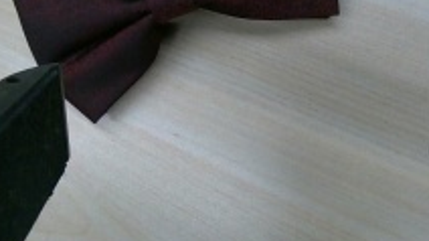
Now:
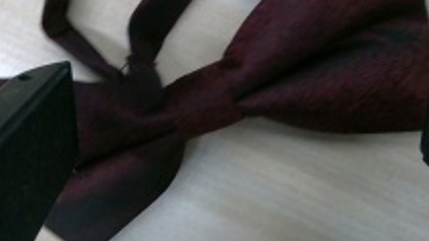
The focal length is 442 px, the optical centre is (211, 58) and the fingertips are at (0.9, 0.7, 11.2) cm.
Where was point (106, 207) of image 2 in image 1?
[106, 77]
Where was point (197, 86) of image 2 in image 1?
out of view
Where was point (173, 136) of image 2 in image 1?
[149, 17]
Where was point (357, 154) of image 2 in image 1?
[286, 43]
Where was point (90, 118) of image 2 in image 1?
[88, 11]
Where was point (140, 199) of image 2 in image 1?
[131, 71]
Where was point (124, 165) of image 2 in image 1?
[116, 42]
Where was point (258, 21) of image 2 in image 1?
out of view
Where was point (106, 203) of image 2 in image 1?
[105, 74]
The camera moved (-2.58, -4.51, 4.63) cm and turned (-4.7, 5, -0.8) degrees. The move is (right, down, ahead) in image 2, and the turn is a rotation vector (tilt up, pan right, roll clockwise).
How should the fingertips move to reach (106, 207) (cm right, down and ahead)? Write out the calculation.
Same point in image 1: (106, 77)
Lens distortion: small
Corrected for the turn = (106, 77) rotated by (4.7, -5, 0.8) degrees = (64, 39)
Disparity in y = 39 - 207 = -168 px
Pixels from centre = 39 - 58 = -19 px
Depth = (focal length · move down - pixels from centre · move ahead) / disparity = (442 · (-4.51) - (-19) · 4.63) / (-168) = (-1993.42 - (-87.97)) / (-168) = -1905.45 / (-168) = 11.3 cm
Right of the camera = (x - centre x) · depth / focal length = (106 - 211) · 11.3 / 442 = -2.7 cm
Down from the camera = (y - centre y) · depth / focal length = (207 - 58) · 11.3 / 442 = 3.8 cm
Offset = (right, down, depth) - fingertips = (-2.7, 3.8, 11.3) - (0.9, 0.7, 11.2) = (-3.6, 3.1, 0.1) cm
If I closed now, would that point be between the fingertips? no
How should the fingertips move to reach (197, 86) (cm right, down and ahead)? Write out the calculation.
Same point in image 1: out of view, so can't triangulate
Depth ≈ 11.9 cm
Right of the camera = (x - centre x) · depth / focal length = (197 - 211) · 11.9 / 442 = -0.4 cm
Down from the camera = (y - centre y) · depth / focal length = (86 - 58) · 11.9 / 442 = 0.8 cm
Offset = (right, down, depth) - fingertips = (-0.4, 0.8, 11.9) - (0.9, 0.7, 11.2) = (-1.3, 0.1, 0.7) cm
If I closed now, would that point be between the fingertips? maybe
